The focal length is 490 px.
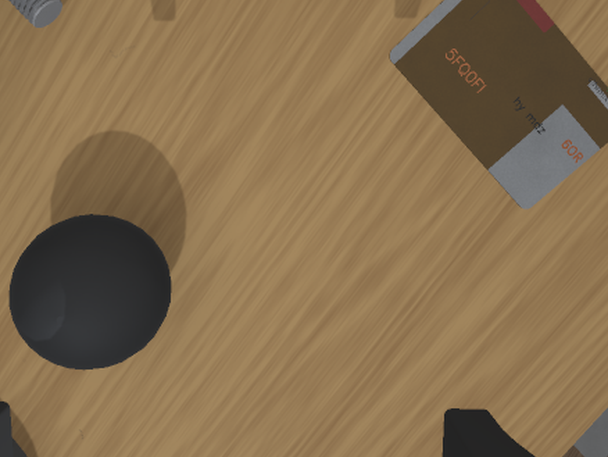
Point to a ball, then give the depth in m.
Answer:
(89,292), 0.153 m

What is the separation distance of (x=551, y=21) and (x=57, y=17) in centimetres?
19.2

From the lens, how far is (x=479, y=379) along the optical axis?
226 millimetres

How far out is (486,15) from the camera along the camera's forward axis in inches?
7.54

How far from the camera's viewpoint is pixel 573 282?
21.8 cm

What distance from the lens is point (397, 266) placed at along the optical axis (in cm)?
21.3

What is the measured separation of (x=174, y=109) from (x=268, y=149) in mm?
42

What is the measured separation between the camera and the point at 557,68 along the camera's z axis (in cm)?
19.7

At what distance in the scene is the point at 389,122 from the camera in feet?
0.654

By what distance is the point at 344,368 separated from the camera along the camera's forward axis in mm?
222

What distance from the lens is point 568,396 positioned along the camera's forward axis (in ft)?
0.754

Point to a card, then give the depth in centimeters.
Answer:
[510, 84], 19.8 centimeters

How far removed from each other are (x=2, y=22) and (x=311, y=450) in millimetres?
225

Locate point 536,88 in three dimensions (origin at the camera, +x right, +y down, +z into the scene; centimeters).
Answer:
(9.1, -5.5, 19.9)

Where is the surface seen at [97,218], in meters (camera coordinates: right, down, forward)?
(-0.074, -0.004, 0.170)
